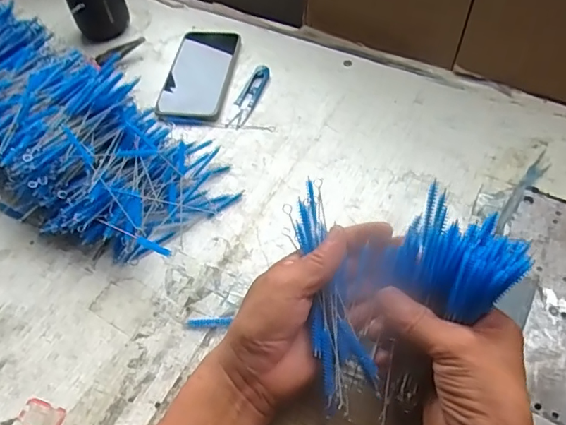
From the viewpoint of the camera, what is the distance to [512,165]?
523 millimetres

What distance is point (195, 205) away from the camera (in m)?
0.501

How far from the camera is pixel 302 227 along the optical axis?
1.272 feet

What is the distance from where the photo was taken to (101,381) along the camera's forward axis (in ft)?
1.335

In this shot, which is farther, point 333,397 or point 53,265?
point 53,265

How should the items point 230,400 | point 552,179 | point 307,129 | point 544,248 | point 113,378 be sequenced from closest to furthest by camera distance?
1. point 230,400
2. point 113,378
3. point 544,248
4. point 552,179
5. point 307,129

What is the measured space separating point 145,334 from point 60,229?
132mm

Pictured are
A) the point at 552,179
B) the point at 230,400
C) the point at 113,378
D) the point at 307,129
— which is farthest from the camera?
the point at 307,129

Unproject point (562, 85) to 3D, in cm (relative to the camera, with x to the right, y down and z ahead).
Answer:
(32.1, -14.6, 58.0)

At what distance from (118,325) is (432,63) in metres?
0.487

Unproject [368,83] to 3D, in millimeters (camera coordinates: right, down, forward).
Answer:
(106, -159, 618)

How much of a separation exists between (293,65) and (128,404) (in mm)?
447

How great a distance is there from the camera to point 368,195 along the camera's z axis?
51.3 centimetres

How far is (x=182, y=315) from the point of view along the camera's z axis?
43.9cm

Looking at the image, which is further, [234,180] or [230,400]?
[234,180]

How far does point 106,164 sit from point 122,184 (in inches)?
0.99

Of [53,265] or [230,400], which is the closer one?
[230,400]

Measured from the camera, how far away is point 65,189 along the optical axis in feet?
1.572

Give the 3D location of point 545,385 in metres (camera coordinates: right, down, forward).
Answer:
(0.195, 0.128, 0.375)

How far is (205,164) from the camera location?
0.530 metres

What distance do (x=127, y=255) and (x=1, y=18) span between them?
383mm

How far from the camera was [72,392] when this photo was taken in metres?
0.403

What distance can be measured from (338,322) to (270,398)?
0.237ft
